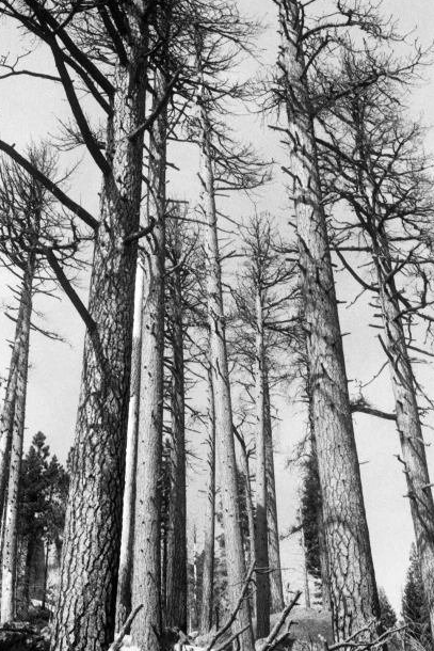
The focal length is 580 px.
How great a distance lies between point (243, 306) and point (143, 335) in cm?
616

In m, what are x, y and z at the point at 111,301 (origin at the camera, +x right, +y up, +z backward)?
(-0.82, 0.19, -4.46)

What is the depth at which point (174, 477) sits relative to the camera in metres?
12.9

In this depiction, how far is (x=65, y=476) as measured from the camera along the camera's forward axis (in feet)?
105

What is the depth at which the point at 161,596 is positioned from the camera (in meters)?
8.47

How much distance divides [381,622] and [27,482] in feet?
88.4

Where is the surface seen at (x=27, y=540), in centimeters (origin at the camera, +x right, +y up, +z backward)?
(-1101, -1242, -3398)

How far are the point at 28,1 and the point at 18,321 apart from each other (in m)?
9.76

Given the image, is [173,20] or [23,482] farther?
[23,482]

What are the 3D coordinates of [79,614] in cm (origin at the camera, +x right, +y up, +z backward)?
(-85, -177, -364)

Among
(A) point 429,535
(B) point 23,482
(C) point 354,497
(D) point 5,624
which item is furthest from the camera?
(B) point 23,482

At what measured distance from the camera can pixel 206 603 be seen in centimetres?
1895

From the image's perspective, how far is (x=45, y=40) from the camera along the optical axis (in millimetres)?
4555

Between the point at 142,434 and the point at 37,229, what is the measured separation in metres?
5.30

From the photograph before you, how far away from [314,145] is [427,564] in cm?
626

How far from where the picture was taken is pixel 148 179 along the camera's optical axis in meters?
9.68

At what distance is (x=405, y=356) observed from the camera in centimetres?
994

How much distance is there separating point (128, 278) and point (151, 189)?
5.33m

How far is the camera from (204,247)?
11.3 m

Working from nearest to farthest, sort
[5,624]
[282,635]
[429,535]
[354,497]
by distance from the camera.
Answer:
[282,635], [354,497], [5,624], [429,535]

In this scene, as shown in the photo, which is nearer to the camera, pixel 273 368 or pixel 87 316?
pixel 87 316

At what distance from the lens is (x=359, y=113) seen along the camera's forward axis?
1028 cm

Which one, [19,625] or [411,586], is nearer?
[19,625]
